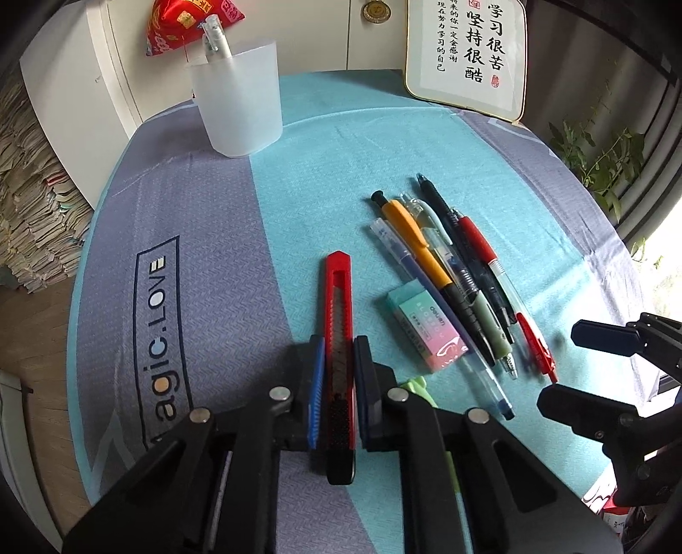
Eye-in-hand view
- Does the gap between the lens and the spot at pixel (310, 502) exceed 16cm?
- no
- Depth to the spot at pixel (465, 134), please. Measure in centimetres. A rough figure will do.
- 24cm
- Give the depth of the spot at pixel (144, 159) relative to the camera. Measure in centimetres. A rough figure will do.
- 21cm
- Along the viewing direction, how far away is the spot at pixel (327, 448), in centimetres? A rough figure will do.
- 10cm
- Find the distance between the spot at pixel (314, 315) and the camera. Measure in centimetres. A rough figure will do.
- 14cm
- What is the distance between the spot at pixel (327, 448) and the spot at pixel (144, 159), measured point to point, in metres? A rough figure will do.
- 0.32m
